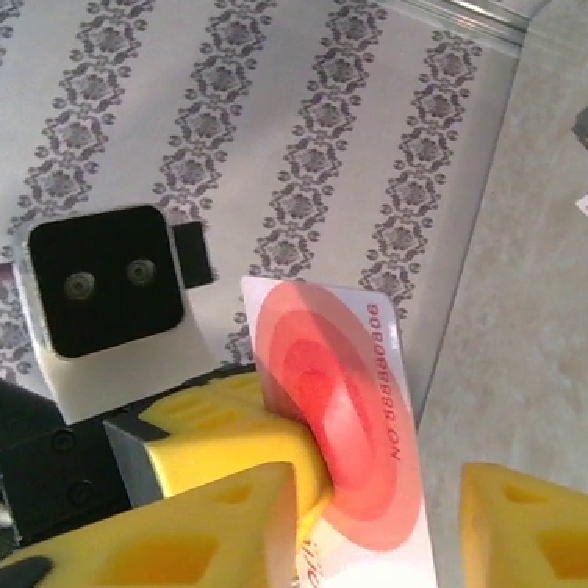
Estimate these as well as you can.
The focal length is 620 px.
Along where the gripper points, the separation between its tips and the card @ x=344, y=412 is 21 mm.
